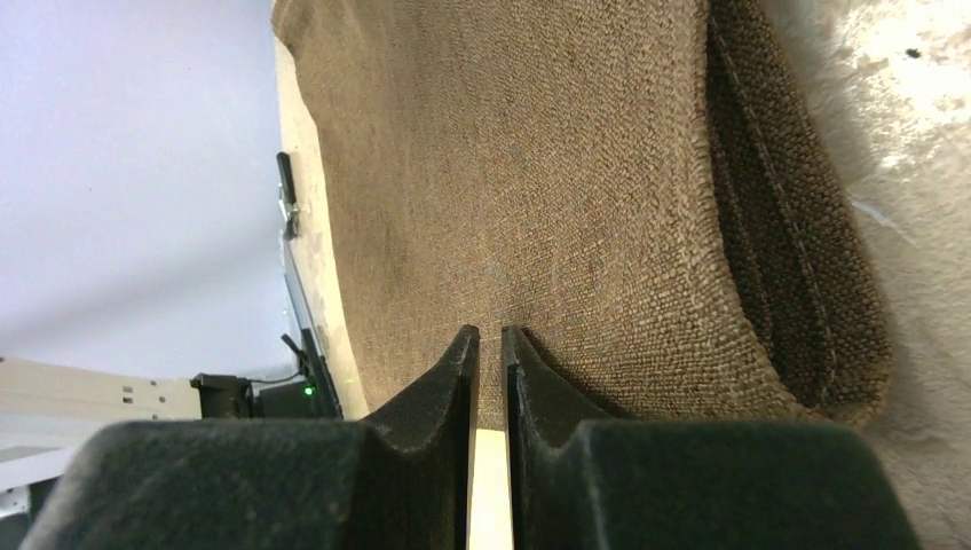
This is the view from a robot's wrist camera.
- the cloth @ <584, 194> camera range: 110 millimeters.
- the cloth @ <584, 194> left/right of gripper: Right.
